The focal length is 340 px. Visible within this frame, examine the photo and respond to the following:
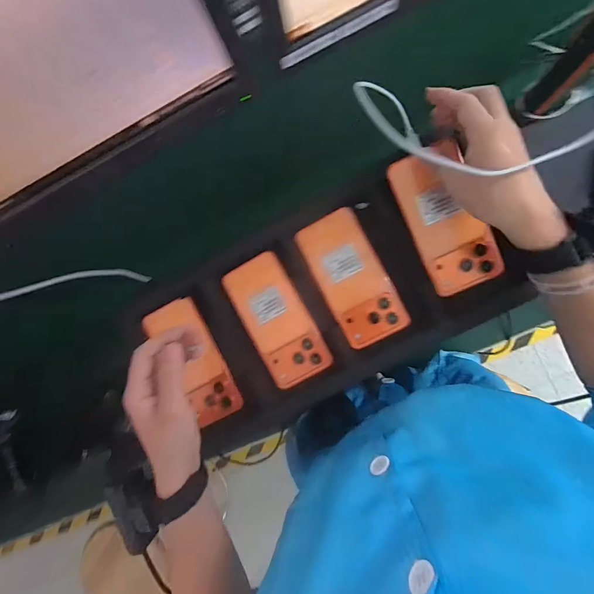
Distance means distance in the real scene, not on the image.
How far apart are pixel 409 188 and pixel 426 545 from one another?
0.33m

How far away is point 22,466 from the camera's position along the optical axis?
0.72 meters

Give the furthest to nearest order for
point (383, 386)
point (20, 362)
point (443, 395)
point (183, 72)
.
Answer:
point (20, 362) → point (383, 386) → point (443, 395) → point (183, 72)

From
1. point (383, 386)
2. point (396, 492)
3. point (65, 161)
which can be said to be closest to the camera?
point (65, 161)

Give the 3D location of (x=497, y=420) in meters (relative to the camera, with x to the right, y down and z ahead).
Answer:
(0.183, 0.113, 0.307)

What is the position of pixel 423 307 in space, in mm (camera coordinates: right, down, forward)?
(150, 12, 398)

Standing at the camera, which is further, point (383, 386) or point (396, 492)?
point (383, 386)

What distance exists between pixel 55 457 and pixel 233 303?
25.92 inches

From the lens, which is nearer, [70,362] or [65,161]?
[65,161]

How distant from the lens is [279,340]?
419mm

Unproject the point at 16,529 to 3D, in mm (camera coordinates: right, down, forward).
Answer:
(-591, 491, 708)

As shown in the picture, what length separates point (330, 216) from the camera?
0.41 metres

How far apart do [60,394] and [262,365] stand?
59.3 centimetres

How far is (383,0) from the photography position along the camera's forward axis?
22.6 centimetres

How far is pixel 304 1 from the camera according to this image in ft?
0.66

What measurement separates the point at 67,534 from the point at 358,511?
1.93m

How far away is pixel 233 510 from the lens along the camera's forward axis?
1.291ft

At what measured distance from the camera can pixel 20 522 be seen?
0.71 m

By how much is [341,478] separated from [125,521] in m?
0.21

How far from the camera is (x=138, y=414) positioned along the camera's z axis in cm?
30.7

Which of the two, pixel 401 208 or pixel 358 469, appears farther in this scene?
pixel 401 208

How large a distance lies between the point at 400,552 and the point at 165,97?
13.69 inches

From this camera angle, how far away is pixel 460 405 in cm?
34.3
